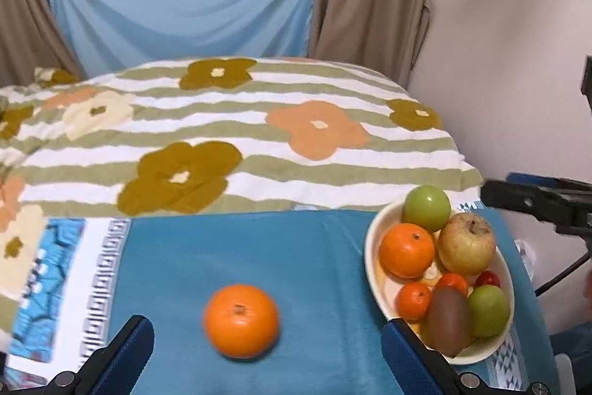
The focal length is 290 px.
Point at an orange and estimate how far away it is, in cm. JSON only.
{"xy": [240, 316], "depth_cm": 20.5}
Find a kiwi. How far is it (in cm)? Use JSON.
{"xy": [448, 316], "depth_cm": 20.3}
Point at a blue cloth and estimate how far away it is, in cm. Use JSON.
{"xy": [126, 10], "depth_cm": 91.0}
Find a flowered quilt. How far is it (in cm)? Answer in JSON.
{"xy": [214, 135], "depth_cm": 69.3}
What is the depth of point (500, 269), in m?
0.262
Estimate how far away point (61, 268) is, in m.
0.262
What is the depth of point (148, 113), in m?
0.772
